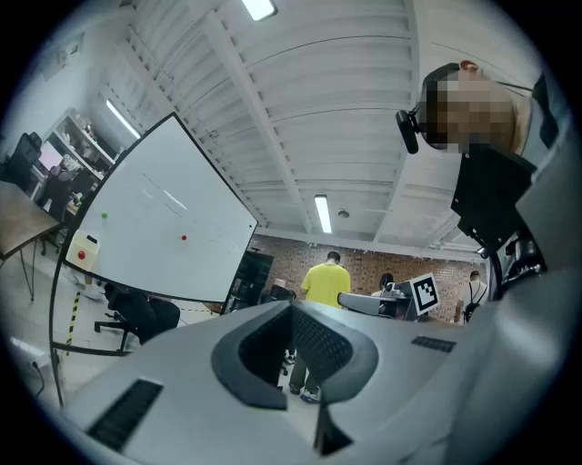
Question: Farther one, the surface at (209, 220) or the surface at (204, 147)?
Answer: The surface at (204, 147)

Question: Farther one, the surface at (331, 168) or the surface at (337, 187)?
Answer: The surface at (337, 187)

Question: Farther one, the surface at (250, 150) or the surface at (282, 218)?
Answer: The surface at (282, 218)

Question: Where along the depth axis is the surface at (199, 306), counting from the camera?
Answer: 2.86 m

